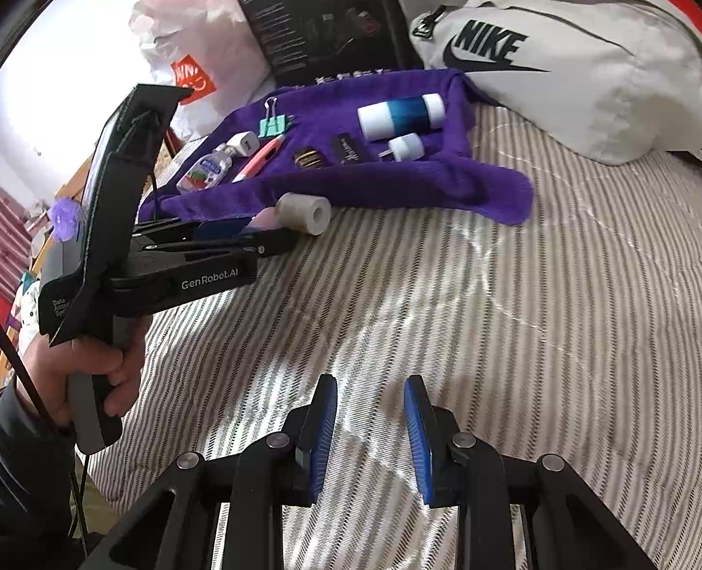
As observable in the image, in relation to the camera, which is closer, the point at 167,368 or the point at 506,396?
the point at 506,396

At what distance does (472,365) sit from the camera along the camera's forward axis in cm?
13.8

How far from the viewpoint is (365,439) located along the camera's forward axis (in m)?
0.134

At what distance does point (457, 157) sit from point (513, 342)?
11.3cm

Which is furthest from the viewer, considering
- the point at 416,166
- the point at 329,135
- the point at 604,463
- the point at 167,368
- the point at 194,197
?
the point at 329,135

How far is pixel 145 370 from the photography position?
0.208 metres

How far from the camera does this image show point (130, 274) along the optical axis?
0.105m

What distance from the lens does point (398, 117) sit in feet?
0.757

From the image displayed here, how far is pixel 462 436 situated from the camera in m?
0.069

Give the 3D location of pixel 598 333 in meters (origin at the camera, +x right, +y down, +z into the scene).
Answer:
(0.136, 0.024, 0.121)

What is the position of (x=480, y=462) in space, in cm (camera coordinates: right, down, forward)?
(3.1, 4.3, 5.8)

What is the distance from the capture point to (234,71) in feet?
1.184

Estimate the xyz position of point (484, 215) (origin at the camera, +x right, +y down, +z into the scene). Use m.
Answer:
(0.088, -0.048, 0.182)

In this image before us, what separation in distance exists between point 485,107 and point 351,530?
1.263 feet

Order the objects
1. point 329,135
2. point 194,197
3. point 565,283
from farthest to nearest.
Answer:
point 329,135 > point 194,197 > point 565,283

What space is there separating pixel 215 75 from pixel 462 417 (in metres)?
0.522

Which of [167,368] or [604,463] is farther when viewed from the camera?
[167,368]

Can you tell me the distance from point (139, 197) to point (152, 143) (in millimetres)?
25

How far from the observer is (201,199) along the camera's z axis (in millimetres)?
256

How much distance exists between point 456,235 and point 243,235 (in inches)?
5.42

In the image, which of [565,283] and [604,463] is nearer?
[604,463]

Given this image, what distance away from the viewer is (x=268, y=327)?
0.188 metres

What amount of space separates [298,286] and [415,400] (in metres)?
0.127
